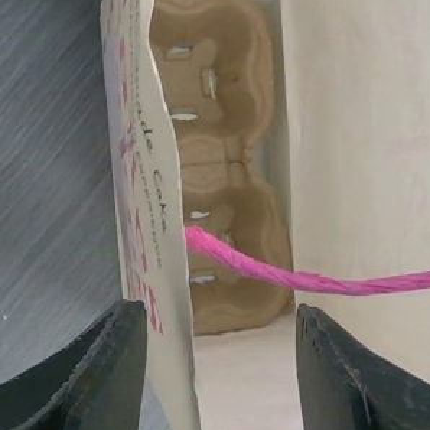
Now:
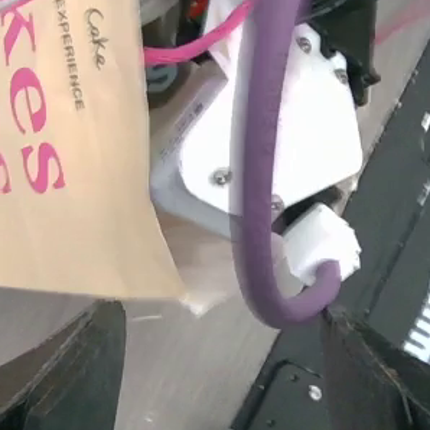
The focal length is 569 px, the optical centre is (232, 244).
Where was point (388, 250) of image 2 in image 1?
out of view
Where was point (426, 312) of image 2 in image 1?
out of view
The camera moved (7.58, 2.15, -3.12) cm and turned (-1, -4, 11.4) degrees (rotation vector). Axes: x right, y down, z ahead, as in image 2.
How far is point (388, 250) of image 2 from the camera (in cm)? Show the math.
In image 1: out of view, so can't triangulate
Depth by eye ≈ 46.8 cm
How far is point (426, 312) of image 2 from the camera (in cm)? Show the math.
In image 1: out of view, so can't triangulate
Depth by eye ≈ 47.8 cm
